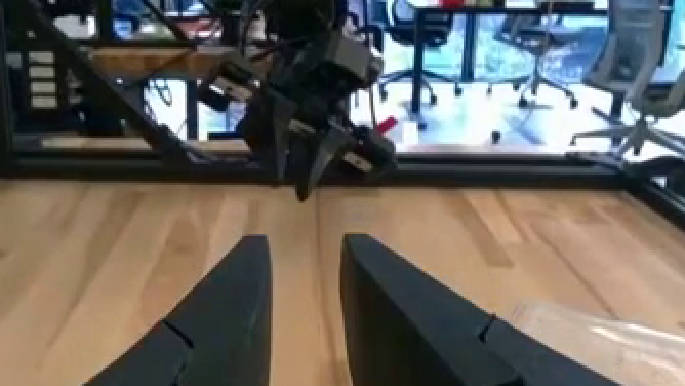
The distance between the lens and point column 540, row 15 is 4.3 metres.
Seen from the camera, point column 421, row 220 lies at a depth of 0.7 metres.
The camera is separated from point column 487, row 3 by 4.3 metres.
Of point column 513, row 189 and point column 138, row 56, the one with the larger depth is point column 138, row 56.
